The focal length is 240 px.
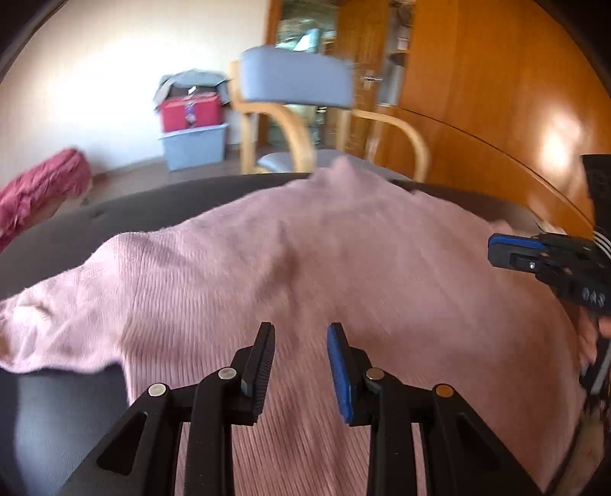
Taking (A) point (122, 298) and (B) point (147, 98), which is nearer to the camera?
(A) point (122, 298)

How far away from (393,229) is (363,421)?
0.244m

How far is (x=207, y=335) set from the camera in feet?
0.468

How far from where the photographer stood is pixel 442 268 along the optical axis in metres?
0.222

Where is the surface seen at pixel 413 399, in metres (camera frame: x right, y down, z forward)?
(0.040, 0.048, 0.067)

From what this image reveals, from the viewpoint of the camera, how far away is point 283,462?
9.0 centimetres

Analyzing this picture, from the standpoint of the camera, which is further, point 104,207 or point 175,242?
point 104,207

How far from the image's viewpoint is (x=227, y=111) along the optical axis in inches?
71.98

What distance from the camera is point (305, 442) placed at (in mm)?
100

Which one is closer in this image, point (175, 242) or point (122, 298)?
point (122, 298)

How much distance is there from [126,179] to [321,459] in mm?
2272

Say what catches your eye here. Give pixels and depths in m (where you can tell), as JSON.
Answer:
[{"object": "dark table", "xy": [57, 412]}, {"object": "chair", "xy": [298, 99], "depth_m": 0.662}]

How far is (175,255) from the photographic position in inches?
7.49

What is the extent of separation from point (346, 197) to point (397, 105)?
1358 mm

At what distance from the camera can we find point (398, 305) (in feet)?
0.595

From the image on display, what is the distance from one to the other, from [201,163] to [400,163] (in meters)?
1.586

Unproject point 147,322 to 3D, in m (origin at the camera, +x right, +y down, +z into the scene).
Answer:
(-0.109, 0.041, 0.139)

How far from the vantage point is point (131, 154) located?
164.6cm
